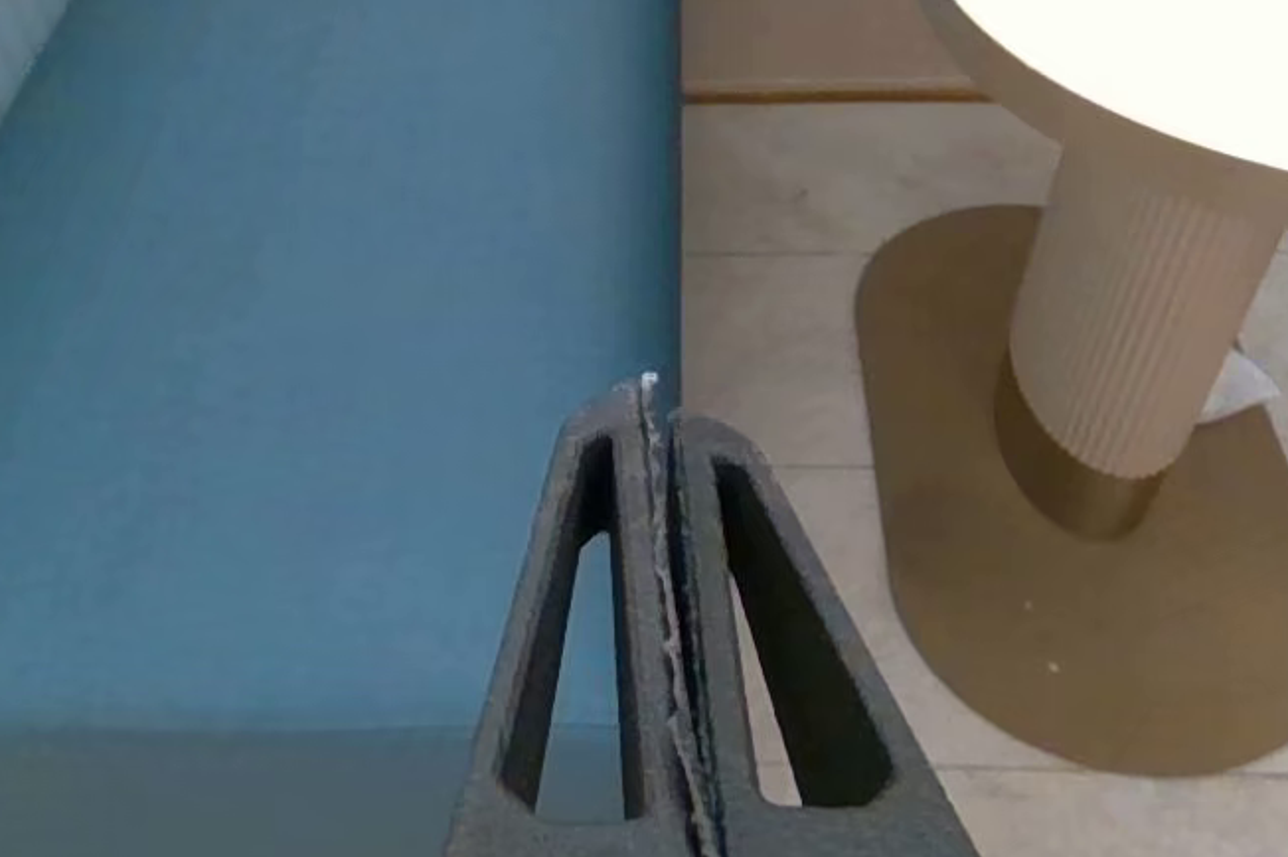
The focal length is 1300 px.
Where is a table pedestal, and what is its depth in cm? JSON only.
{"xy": [1121, 605], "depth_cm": 110.2}
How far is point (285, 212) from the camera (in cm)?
81.6
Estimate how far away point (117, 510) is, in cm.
66.5
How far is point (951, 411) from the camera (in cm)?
125.9
